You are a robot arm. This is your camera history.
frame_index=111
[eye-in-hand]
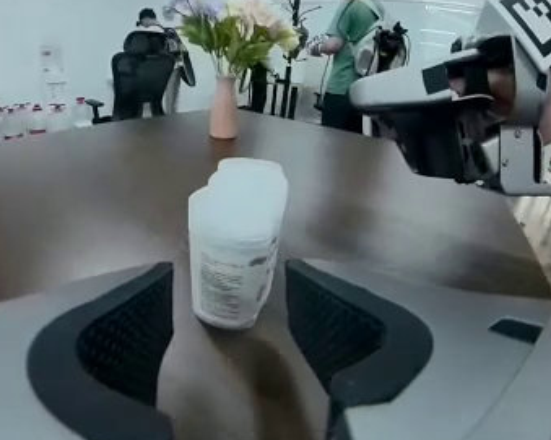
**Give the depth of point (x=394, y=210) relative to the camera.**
301mm

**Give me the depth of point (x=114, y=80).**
1141mm

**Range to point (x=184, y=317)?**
157mm

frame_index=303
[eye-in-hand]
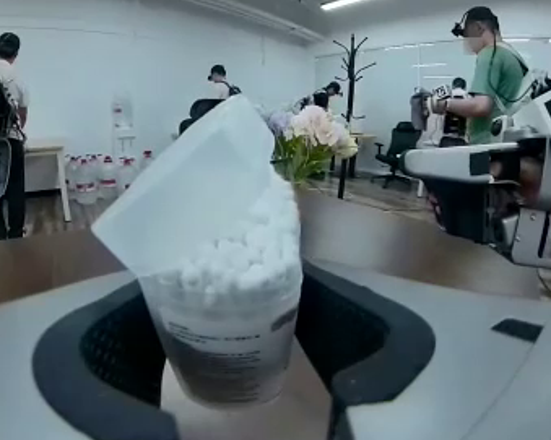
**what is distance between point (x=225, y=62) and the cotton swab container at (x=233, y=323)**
4044mm

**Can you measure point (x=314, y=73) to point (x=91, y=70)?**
4399mm

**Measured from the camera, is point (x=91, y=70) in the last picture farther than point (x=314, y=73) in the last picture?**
no

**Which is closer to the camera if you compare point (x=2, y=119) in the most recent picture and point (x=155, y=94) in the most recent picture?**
point (x=2, y=119) in the most recent picture

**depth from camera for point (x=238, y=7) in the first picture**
299mm

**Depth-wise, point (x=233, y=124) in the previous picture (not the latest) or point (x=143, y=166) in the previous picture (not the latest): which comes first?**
point (x=143, y=166) in the previous picture (not the latest)

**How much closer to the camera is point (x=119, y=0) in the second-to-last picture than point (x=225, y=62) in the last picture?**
1407mm

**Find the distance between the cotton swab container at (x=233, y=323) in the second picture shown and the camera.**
97mm

